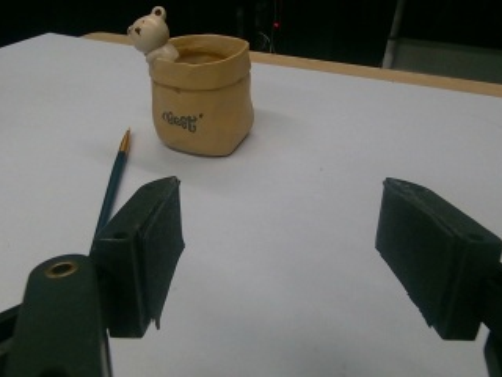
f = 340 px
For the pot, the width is 8 centimeters.
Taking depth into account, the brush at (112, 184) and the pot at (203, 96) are 9 centimeters apart.
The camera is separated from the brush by 25 centimeters.
